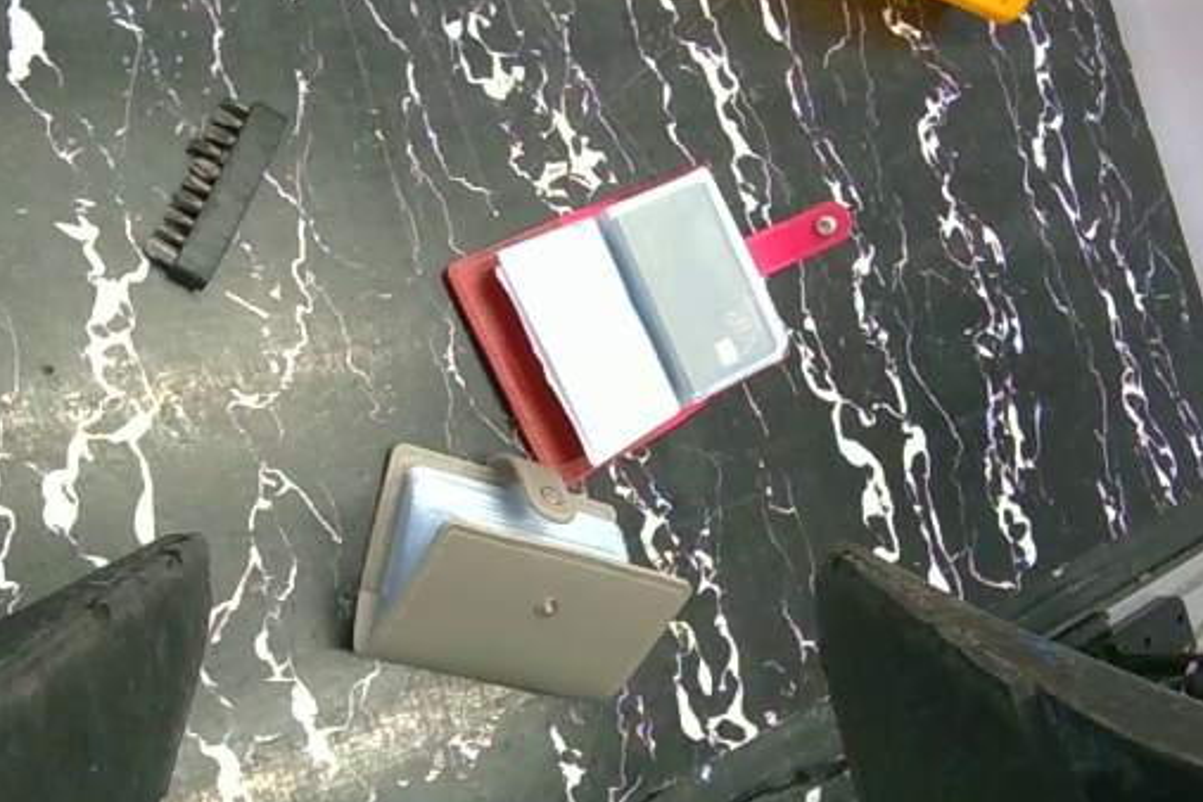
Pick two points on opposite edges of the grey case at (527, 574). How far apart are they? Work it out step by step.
Actual span: about 11.9 cm
Edges: (371, 541), (680, 607)
Span in pixels = sqrt((680 - 371)^2 + (607 - 541)^2) = 316 px
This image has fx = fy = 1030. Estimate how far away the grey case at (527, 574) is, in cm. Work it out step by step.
Distance = focal length * actual span / span in pixels = 1030 * 11.9 / 316 = 38.8 cm
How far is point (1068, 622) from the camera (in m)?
0.595
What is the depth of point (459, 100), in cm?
44.3
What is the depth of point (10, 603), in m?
0.330
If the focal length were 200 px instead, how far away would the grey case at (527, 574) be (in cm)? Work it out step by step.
Distance = focal length * actual span / span in pixels = 200 * 11.9 / 316 = 7.5 cm
